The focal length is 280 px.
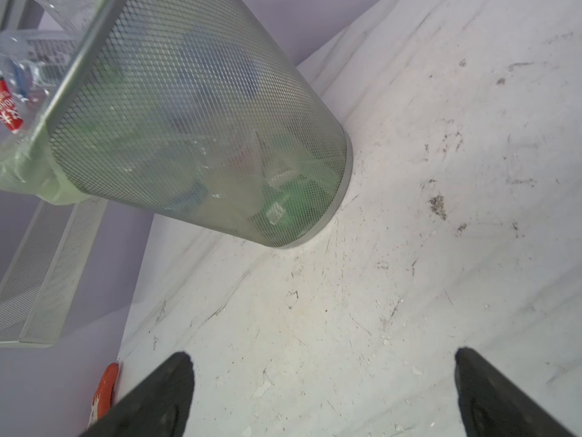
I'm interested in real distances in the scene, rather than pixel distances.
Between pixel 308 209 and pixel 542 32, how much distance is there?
11.94 inches

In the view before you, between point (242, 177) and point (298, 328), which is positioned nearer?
point (242, 177)

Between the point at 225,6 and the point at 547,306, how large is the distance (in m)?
0.338

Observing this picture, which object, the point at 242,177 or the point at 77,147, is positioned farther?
the point at 242,177

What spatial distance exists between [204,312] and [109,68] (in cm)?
40.8

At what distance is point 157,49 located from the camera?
19.1 centimetres

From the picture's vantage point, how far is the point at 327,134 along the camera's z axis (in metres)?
0.334

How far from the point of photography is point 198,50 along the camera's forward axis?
0.209m

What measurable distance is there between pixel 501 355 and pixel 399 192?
0.565 feet

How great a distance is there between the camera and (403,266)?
0.924 ft

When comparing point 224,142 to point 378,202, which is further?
point 378,202

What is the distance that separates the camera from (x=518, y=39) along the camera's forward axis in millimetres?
264

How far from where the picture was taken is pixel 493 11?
0.965ft

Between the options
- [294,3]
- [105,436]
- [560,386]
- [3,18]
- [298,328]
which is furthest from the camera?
[3,18]

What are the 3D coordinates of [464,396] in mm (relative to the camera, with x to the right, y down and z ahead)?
(56, 53, 85)

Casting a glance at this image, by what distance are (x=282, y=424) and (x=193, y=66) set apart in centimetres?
35.2

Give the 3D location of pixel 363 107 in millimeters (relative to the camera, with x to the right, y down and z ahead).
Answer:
(109, -155, 395)

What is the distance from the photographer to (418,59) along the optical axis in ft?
1.152

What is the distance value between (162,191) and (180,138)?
5.4cm

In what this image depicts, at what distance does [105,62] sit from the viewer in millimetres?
178

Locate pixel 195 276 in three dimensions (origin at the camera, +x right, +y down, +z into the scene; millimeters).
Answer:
(-182, 104, 569)

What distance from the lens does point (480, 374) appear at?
74mm

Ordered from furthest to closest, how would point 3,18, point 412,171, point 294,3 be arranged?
point 3,18, point 294,3, point 412,171
